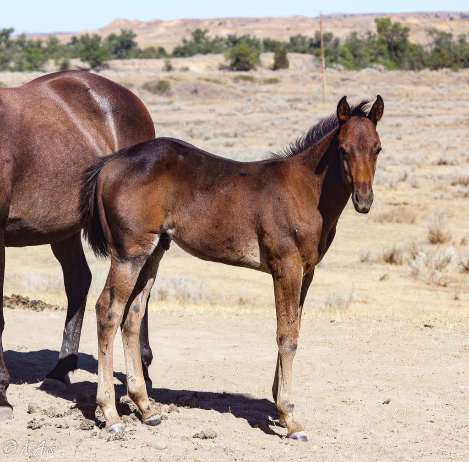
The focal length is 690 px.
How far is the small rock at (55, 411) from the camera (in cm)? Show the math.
Opposite edges: (46, 410), (64, 414)
Real span ≈ 15.5 cm
Span in pixels = √((64 − 46)² + (414 − 410)²) = 18 px
Depth = focal length × real span ÷ span in pixels = 690 × 15.5 ÷ 18 = 594.2 cm
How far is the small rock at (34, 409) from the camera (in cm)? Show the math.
Opposite edges: (27, 410), (41, 410)
Real span ≈ 11.3 cm
Span in pixels = 41 − 27 = 14 px
Depth = focal length × real span ÷ span in pixels = 690 × 11.3 ÷ 14 = 556.9 cm
